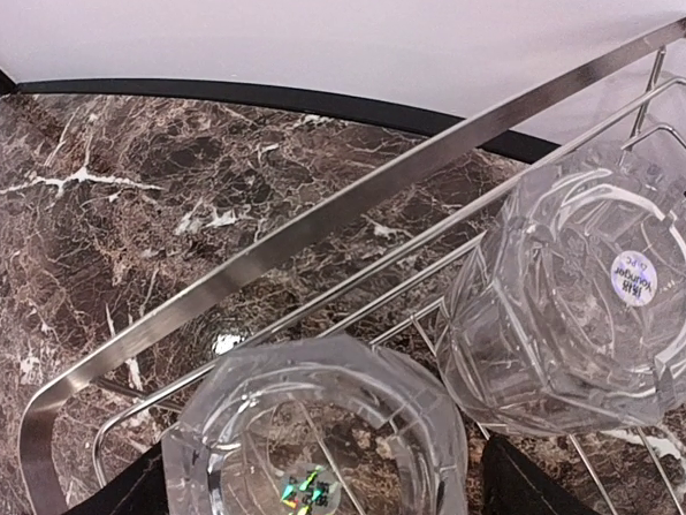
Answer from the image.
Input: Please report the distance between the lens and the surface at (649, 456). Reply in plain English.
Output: Around 0.141 meters.
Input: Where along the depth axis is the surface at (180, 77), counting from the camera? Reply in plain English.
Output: I'd estimate 0.313 meters.
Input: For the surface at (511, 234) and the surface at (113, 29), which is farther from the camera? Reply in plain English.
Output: Looks like the surface at (113, 29).
